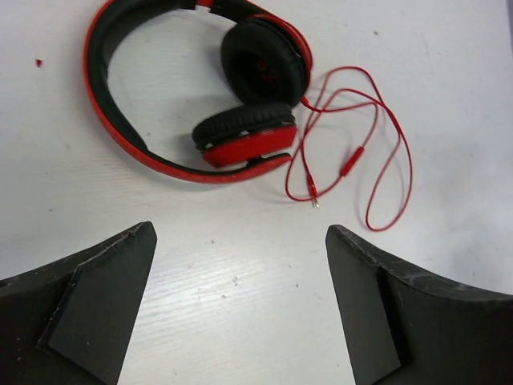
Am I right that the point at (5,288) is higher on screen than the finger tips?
no

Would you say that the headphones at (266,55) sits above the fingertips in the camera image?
yes

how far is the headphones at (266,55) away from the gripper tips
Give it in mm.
171

